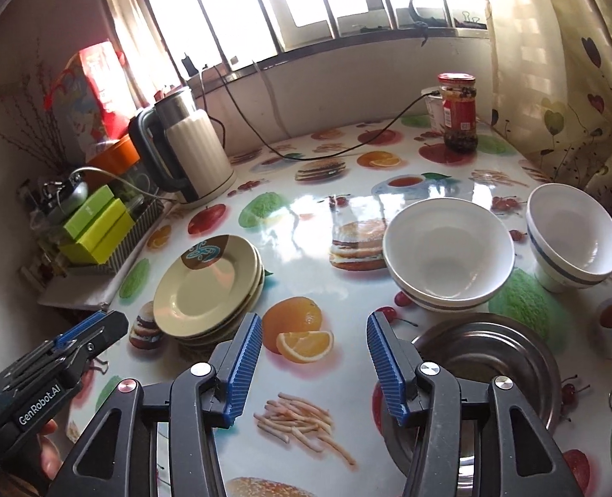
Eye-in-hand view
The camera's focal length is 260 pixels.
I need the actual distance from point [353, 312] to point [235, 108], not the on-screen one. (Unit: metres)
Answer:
0.605 metres
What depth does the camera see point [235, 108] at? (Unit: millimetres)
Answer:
598 millimetres
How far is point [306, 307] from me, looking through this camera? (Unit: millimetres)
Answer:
259 millimetres
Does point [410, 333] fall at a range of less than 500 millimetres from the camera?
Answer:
yes
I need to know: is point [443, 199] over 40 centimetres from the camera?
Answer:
no
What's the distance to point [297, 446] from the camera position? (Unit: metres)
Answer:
0.163 metres
